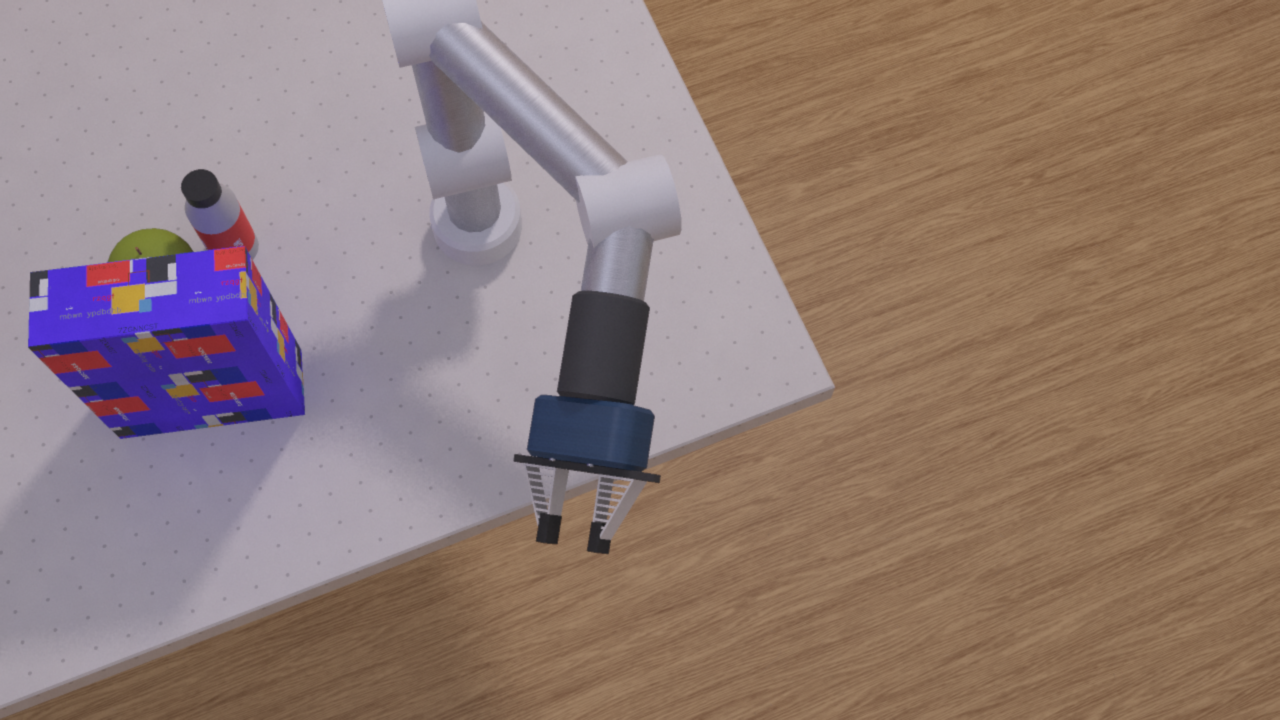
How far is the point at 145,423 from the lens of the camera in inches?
44.67

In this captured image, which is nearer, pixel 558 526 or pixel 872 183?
pixel 558 526

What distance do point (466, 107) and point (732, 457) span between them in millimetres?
1181

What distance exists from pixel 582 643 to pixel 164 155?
1051mm

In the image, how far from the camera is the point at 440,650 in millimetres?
2037

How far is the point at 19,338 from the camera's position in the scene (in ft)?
3.913

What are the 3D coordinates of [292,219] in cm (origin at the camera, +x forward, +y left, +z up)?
(124.1, 31.4, 12.7)

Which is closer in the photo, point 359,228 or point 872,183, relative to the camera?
point 359,228

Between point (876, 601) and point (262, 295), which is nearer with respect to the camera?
point (262, 295)

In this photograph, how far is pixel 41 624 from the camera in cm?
109.8

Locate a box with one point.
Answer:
(168, 341)

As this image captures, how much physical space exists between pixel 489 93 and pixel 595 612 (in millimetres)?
1206

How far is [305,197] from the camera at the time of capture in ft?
4.101

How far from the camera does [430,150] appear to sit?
108.9 centimetres

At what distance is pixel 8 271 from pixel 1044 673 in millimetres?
1522

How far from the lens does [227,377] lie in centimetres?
107.4

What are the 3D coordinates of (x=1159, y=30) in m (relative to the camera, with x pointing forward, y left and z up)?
(2.485, -0.941, 0.597)

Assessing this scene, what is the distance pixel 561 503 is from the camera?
1003mm
